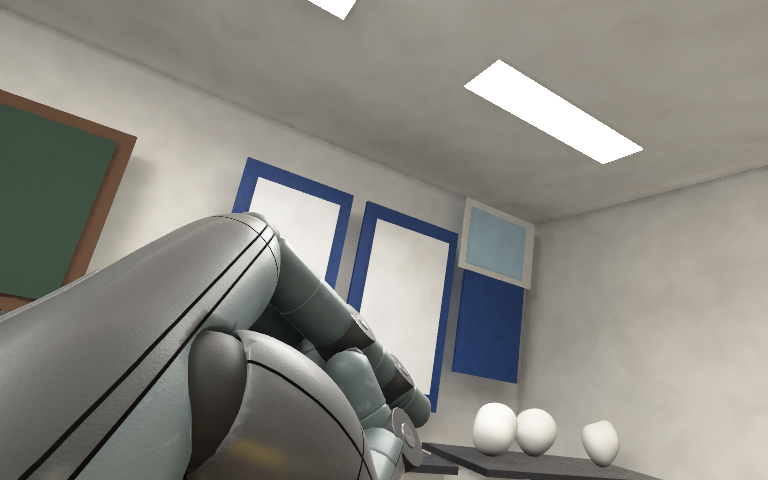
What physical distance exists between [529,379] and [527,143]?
9.035 feet

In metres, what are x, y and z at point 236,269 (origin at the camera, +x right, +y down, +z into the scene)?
(-0.037, 0.007, 0.106)

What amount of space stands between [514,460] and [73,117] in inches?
152.74

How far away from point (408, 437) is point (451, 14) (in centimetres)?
286.8

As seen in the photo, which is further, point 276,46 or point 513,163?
point 513,163

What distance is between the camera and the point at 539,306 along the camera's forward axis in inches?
201.57

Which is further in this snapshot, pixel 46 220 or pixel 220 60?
pixel 220 60

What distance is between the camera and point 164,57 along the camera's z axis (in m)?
3.490

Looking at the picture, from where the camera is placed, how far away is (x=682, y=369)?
3600 millimetres

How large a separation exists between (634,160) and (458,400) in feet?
9.577

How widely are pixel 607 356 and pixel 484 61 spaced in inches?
121.38

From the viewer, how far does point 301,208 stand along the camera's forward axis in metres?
3.722

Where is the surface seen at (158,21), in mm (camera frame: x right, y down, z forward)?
(-1631, -1580, 3095)

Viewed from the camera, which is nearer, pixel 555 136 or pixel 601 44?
pixel 601 44

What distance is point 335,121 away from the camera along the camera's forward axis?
3.976m

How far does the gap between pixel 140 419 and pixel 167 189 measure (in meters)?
3.963

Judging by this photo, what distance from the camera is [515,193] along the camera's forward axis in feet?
15.633

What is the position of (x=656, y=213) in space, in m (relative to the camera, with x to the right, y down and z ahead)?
(2.665, -0.259, 4.186)

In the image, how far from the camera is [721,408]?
329.0 centimetres

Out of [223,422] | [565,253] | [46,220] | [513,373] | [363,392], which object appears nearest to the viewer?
[223,422]

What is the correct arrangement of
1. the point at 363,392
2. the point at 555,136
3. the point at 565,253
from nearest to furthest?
the point at 363,392
the point at 555,136
the point at 565,253

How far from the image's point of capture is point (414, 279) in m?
4.154

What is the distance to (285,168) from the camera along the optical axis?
4.115 meters
